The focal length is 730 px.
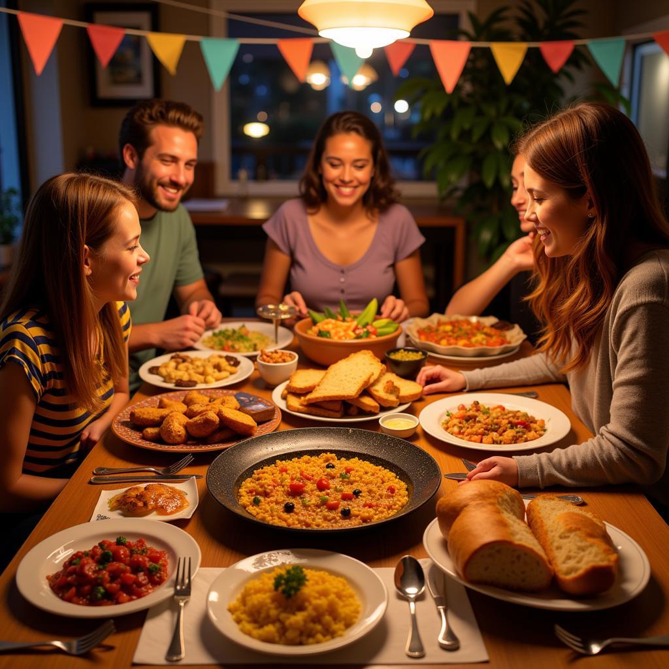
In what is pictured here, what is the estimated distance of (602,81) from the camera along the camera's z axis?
566 cm

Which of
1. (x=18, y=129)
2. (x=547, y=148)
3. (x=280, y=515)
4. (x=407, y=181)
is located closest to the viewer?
(x=280, y=515)

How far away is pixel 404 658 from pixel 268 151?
6.10 m

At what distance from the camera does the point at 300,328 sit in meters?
2.24

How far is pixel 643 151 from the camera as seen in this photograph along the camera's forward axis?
4.96 ft

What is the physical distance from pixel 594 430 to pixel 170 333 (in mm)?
1340

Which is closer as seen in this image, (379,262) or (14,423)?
(14,423)

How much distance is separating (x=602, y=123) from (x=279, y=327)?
139 cm

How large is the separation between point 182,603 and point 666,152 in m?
4.63

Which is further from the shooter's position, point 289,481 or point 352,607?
point 289,481

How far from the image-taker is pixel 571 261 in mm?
1618

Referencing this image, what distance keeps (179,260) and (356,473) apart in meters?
1.81

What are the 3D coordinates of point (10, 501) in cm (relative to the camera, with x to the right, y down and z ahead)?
(-72, 37, 163)

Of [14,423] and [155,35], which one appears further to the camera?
[155,35]

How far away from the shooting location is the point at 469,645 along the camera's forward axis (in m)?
1.00

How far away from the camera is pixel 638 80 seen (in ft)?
17.3

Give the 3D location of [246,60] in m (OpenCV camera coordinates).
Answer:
(-0.83, -2.59, 6.93)

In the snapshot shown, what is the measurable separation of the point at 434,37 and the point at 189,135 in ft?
14.5

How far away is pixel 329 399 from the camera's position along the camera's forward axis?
175cm

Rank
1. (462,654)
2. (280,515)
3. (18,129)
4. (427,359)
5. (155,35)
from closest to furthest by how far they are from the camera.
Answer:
(462,654), (280,515), (427,359), (155,35), (18,129)

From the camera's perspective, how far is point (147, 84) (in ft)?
19.1

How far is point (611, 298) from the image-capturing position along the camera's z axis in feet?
5.12

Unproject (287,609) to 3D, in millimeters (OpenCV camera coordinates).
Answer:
(-65, 378, 1006)
